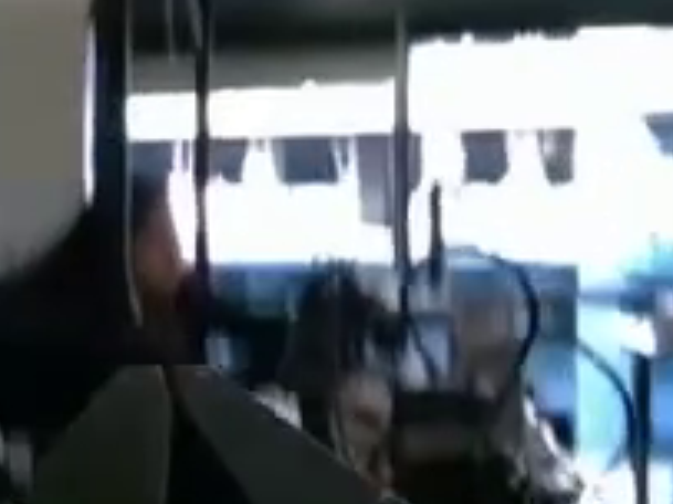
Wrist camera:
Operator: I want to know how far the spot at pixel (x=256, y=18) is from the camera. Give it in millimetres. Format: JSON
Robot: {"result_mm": 3619}
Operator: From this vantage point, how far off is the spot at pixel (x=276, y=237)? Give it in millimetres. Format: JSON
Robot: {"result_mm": 3573}
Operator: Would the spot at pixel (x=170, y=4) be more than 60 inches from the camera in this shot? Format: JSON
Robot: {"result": true}
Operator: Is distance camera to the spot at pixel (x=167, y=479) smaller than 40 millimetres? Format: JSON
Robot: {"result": false}
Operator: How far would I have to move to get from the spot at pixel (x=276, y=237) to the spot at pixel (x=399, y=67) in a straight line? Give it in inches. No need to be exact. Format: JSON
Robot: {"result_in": 27}
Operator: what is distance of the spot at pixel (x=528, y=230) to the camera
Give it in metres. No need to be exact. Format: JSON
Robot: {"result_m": 3.65}
